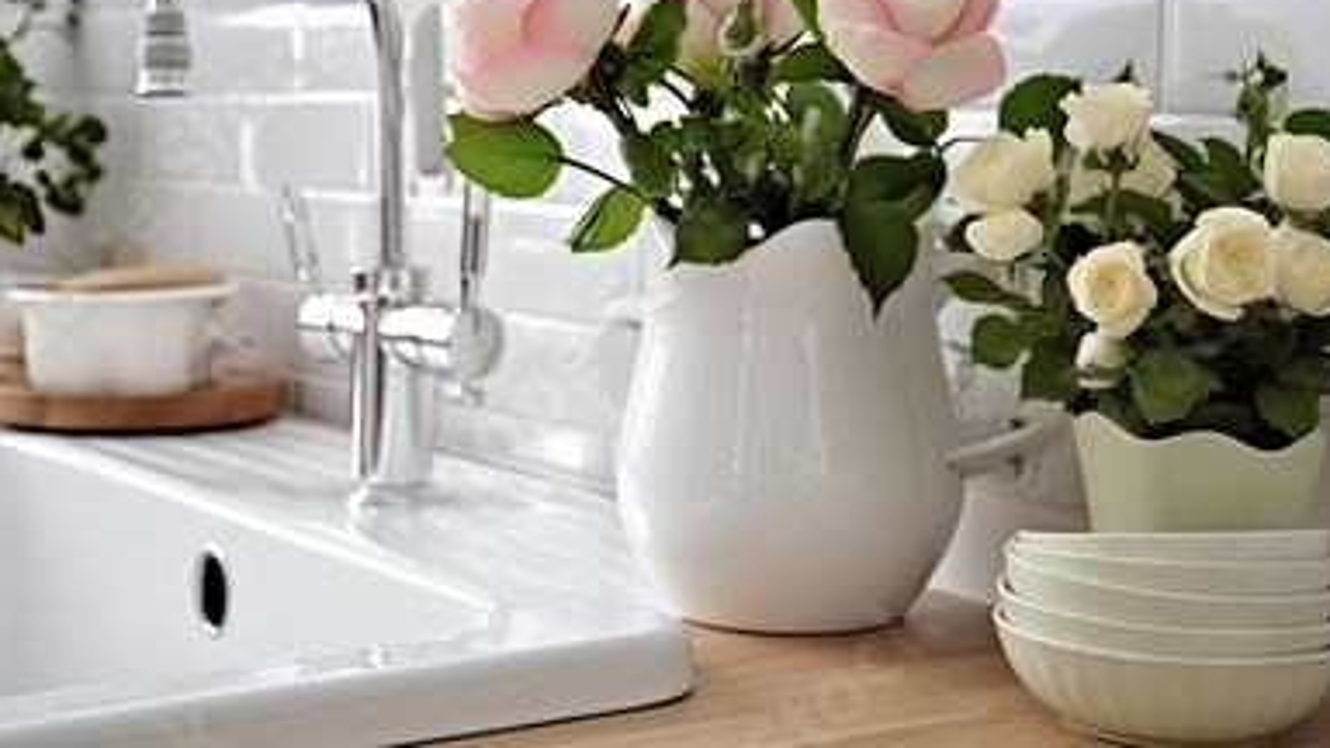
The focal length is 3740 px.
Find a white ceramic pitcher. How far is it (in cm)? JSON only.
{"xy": [794, 441], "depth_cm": 178.0}
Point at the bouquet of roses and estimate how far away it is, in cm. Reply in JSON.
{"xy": [739, 81], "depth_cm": 178.6}
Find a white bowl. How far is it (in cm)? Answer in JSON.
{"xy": [1165, 635], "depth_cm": 159.4}
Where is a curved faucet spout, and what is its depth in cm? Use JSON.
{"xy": [379, 289], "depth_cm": 214.5}
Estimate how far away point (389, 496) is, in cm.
214.9
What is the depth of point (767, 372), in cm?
178.7
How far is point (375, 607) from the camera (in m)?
1.955
